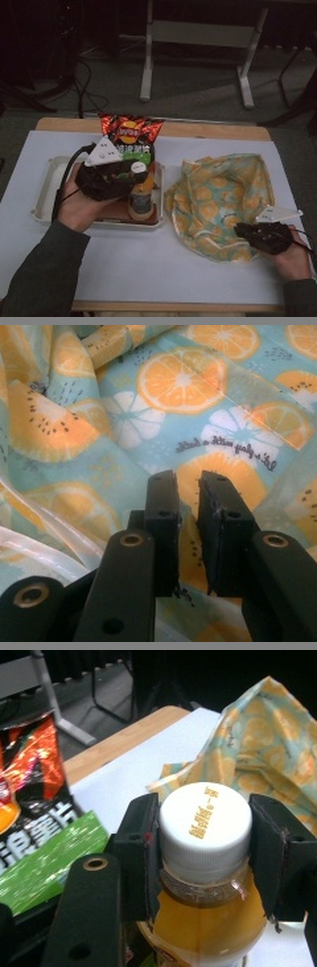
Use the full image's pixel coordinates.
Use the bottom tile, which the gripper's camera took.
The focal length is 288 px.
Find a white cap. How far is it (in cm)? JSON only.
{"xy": [204, 825], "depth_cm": 9.2}
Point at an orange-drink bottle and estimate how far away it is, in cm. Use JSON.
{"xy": [208, 914], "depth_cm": 10.0}
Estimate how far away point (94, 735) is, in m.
1.69
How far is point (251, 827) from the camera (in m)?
0.10
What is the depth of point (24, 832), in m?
0.21
